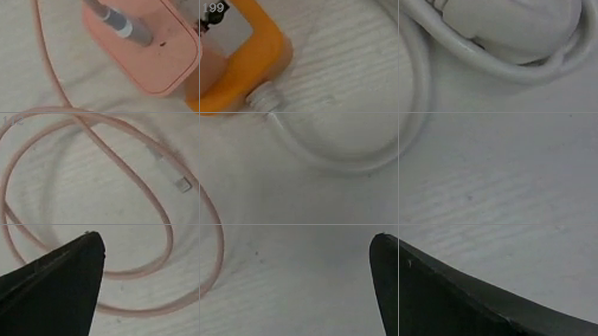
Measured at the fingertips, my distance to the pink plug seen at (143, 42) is 0.072 m.
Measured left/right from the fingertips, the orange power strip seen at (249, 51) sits 0.005 m right.
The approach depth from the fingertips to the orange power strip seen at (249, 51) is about 0.080 m.
